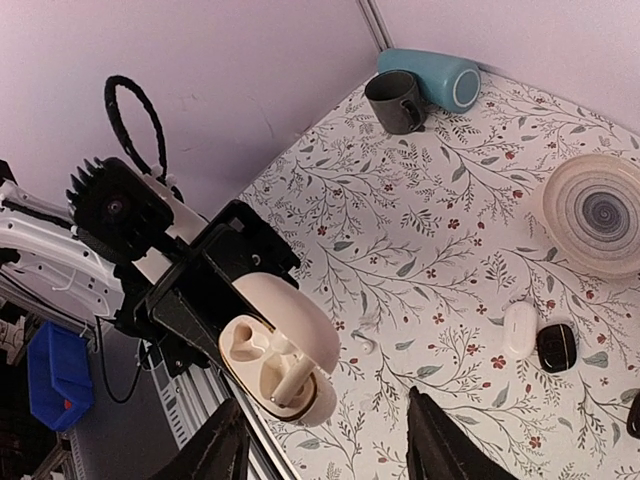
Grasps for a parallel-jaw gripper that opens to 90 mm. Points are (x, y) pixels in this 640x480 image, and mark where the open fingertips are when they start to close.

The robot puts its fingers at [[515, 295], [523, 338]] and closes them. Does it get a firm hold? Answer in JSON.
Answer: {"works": false, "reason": "finger_hits_object"}

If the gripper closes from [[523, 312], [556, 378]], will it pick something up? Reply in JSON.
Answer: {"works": false, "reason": "finger_hits_object"}

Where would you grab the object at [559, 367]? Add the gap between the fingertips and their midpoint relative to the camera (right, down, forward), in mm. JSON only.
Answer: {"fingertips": [[514, 374], [562, 315]], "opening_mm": 88, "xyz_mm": [246, 119, 316]}

